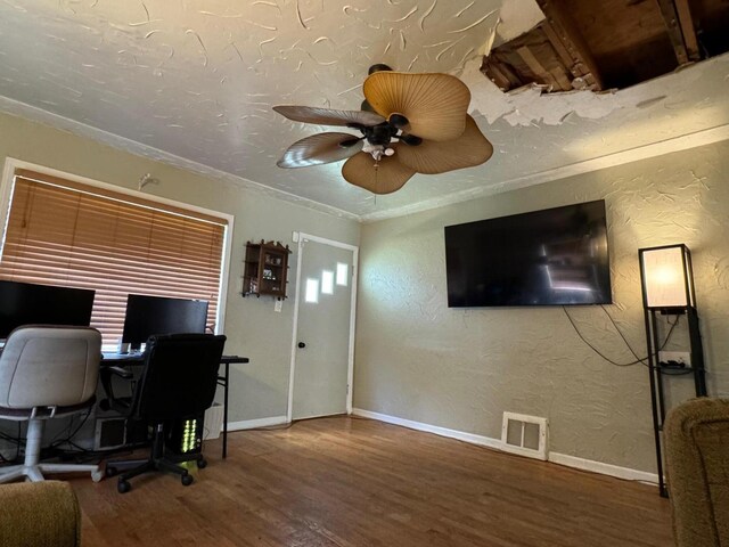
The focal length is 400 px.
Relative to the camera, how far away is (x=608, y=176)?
131 inches

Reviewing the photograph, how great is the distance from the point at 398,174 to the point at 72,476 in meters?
2.85

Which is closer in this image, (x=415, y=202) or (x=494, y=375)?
(x=494, y=375)

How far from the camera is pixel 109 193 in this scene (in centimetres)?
331

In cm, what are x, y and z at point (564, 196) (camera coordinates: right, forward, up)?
(178, 355, 69)

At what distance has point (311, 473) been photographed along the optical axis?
9.32ft

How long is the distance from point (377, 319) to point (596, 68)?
11.0ft

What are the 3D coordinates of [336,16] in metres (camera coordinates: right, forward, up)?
(-0.14, 1.95, 1.26)

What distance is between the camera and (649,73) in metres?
2.27

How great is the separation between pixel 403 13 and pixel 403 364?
3.49m

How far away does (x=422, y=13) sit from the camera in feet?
6.23

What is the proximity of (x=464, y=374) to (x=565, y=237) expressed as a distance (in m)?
1.62

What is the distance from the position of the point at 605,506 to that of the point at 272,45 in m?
3.34

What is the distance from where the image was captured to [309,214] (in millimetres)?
4785

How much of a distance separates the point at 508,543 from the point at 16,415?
2.72m

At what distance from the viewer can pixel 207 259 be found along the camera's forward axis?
12.8 feet

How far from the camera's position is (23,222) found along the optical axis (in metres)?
2.90

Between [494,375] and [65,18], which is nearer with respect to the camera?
[65,18]

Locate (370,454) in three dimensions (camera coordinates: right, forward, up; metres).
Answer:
(0.05, 3.36, -1.52)

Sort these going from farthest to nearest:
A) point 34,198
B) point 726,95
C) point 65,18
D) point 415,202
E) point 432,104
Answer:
point 415,202, point 34,198, point 726,95, point 65,18, point 432,104

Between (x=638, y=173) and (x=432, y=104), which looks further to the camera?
(x=638, y=173)

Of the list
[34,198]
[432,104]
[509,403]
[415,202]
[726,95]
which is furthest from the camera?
[415,202]

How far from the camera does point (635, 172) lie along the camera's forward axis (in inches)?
126
